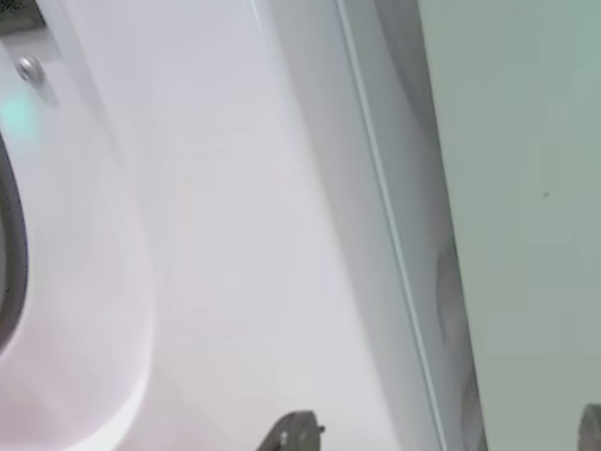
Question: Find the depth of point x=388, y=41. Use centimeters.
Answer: 22.0 centimeters.

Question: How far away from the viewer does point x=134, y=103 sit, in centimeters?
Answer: 21.9 centimeters.

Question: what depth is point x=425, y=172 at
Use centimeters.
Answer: 25.0 centimeters.

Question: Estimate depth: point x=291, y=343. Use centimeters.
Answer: 25.3 centimeters.

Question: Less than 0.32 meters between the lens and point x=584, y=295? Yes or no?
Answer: Yes.

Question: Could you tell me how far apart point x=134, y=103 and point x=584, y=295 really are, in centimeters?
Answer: 15.7 centimeters.

